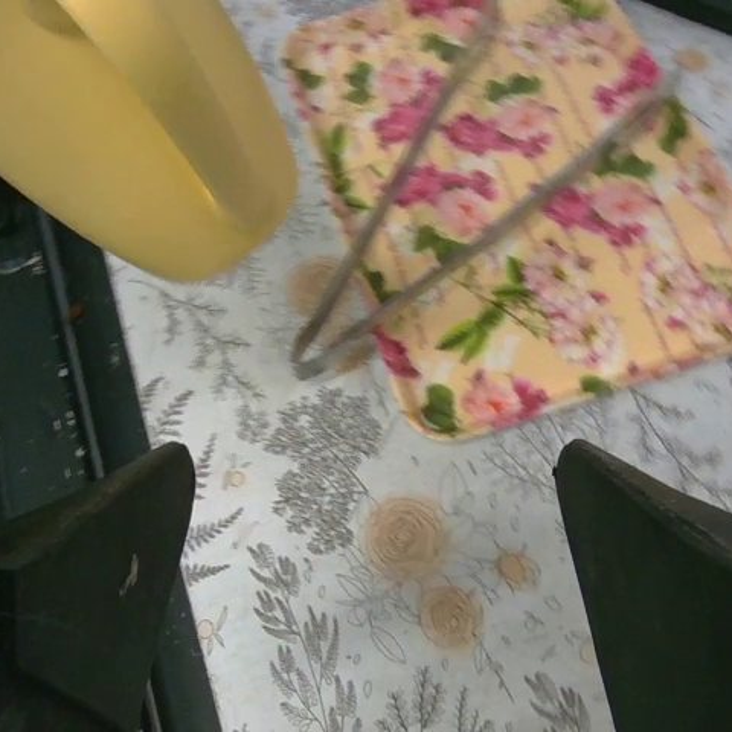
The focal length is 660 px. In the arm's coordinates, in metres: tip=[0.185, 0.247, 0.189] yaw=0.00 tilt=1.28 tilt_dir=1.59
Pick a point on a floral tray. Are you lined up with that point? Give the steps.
Floral tray: pixel (635, 285)
Where the gripper would land, going straight down: (410, 561)
Error right in the image ≈ 0.125 m
Error up in the image ≈ 0.141 m
Image right, in the arm's axes = (cos(yaw), sin(yaw)) = (cos(0.00), sin(0.00)) = (1.000, 0.000)
Image up, in the arm's axes = (-sin(yaw), cos(yaw)) = (0.000, 1.000)
Move = error right × image right + error up × image up = 0.125 × (1.000, 0.000) + 0.141 × (0.000, 1.000) = (0.125, 0.141) m
Target = tip + move = (0.185, 0.247) + (0.125, 0.141) = (0.310, 0.388) m
Distance to move = √(0.125² + 0.141²) = 0.188 m
Lined up (within 0.02 m)? 0.188 ≥ 0.02, so no
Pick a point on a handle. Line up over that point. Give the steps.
Handle: pixel (159, 44)
Where the gripper would land, going straight down: (410, 561)
Error right in the image ≈ -0.034 m
Error up in the image ≈ 0.061 m
Image right, in the arm's axes = (cos(yaw), sin(yaw)) = (cos(0.00), sin(0.00)) = (1.000, 0.000)
Image up, in the arm's axes = (-sin(yaw), cos(yaw)) = (0.000, 1.000)
Move = error right × image right + error up × image up = -0.034 × (1.000, 0.000) + 0.061 × (0.000, 1.000) = (-0.034, 0.061) m
Target = tip + move = (0.185, 0.247) + (-0.034, 0.061) = (0.151, 0.308) m
Distance to move = √((-0.034)² + 0.061²) = 0.070 m
Lined up already (within 0.02 m)? 0.070 ≥ 0.02, so no
